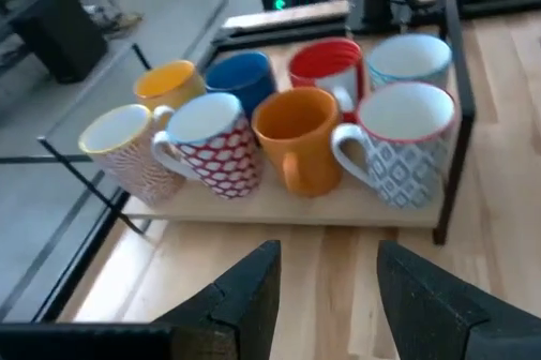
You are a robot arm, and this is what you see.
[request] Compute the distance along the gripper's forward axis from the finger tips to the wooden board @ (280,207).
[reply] roughly 0.284 metres
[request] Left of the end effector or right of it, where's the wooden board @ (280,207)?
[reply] left
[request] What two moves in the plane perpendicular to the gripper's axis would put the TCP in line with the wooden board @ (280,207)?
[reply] left: 0.038 metres, then down: 0.097 metres
